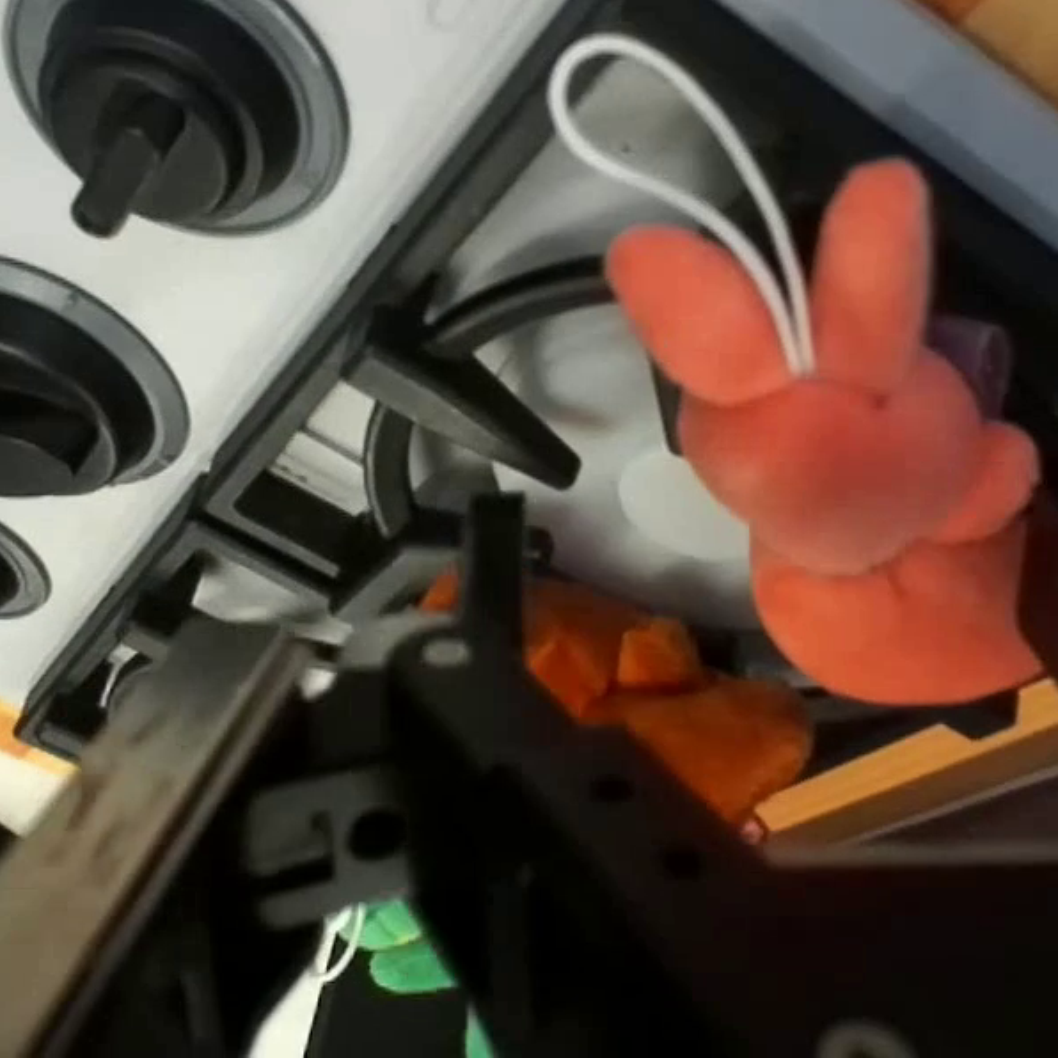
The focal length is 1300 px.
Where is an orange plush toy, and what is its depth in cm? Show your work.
Pixel: (851, 457)
Edge pixels: (719, 500), (974, 395)
Apparent size = √((974 - 719)² + (500 - 395)²) = 276 px
Actual size ≈ 3.3 cm
Distance = focal length · actual size / apparent size = 1300 · 3.3 / 276 = 15.5 cm
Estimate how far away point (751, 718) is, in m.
0.203
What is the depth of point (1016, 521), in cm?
15.9
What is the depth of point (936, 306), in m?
0.175
